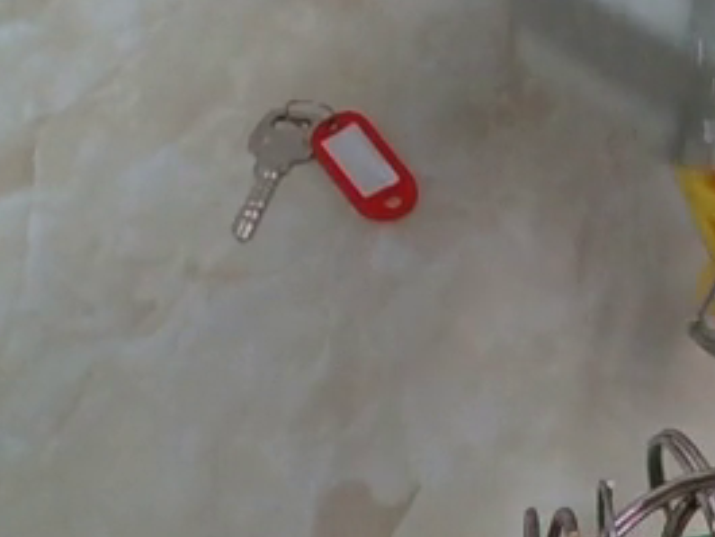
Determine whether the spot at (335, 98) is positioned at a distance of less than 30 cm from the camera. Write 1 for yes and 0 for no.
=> 0
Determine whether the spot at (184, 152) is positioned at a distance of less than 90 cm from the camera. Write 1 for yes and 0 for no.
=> 1
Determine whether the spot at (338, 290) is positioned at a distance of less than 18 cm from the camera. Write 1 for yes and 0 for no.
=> 0
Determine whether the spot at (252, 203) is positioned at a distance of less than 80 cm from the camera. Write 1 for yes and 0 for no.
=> 1
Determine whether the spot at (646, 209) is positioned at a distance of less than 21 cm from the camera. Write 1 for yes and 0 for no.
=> 0
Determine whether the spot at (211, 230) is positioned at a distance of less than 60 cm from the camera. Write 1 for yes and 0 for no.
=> 1
